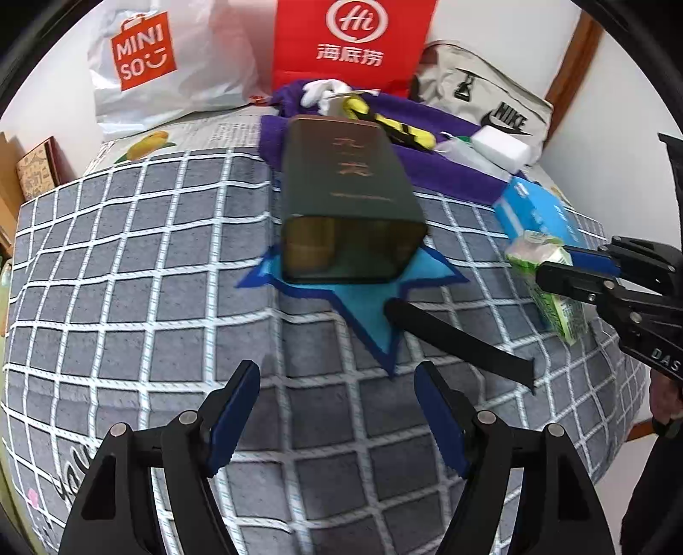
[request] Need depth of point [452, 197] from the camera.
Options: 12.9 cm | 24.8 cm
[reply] 24.8 cm
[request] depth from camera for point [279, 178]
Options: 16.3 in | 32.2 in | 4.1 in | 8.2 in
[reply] 8.2 in
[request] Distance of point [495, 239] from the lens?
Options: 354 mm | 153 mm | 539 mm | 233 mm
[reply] 233 mm
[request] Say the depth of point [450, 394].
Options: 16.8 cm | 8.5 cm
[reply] 8.5 cm
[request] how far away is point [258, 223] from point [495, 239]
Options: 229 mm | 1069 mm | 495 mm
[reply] 229 mm
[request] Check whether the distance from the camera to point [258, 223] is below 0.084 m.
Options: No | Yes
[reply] No
